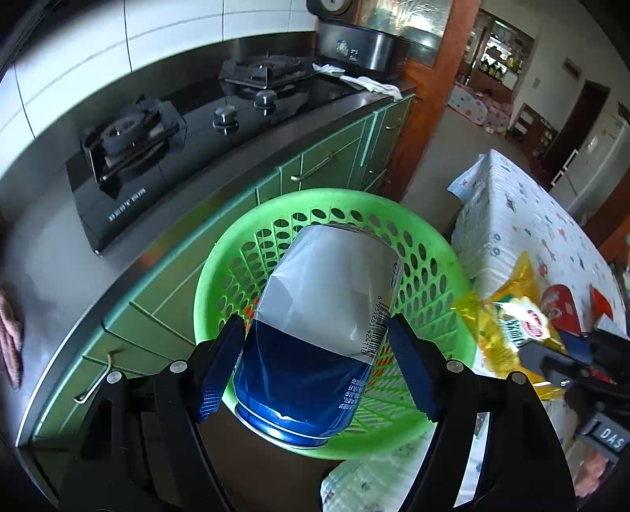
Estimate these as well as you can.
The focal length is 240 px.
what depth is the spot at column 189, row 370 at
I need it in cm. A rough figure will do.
about 7 cm

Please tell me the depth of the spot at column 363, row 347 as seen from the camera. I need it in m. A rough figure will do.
about 0.10 m

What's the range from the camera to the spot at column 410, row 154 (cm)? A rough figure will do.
about 104 cm

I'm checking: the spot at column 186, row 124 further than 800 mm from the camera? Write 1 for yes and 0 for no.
0

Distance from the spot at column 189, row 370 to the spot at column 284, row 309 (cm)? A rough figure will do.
about 5 cm

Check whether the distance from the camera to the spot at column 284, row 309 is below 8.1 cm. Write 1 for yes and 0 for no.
0

